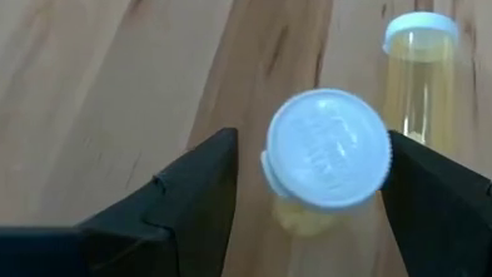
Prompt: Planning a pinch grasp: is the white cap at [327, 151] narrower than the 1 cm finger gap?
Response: No

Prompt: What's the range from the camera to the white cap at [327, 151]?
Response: 8.2 cm

